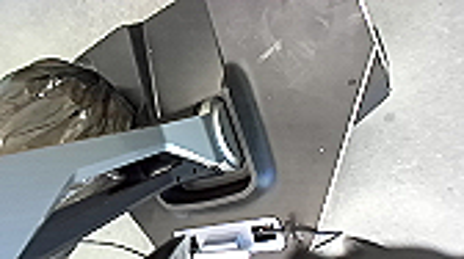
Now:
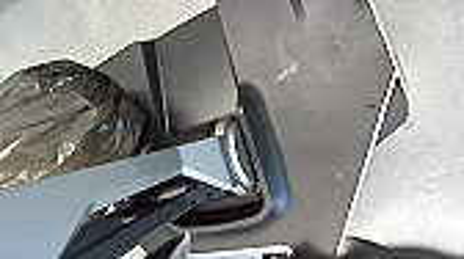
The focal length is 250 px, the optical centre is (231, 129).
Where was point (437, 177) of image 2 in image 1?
[409, 169]
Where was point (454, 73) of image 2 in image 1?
[441, 70]
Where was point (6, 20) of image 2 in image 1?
out of view
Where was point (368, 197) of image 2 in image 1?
[344, 182]
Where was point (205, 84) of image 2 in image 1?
[194, 63]
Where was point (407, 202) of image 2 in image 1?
[378, 190]
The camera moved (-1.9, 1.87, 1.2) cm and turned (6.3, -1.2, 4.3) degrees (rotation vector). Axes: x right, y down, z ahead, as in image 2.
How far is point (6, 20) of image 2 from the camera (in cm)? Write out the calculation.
In image 1: out of view, so can't triangulate
Estimated depth ~ 111.3 cm
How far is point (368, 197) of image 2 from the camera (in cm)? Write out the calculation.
In image 1: (344, 182)
Lens distortion: small
With the camera's turn undone = (344, 182) rotated by (-6.3, 1.2, -4.3) degrees = (359, 203)
Disparity in x = 359 - 368 = -9 px, too small to triangulate
Estimated depth ~ 62.0 cm
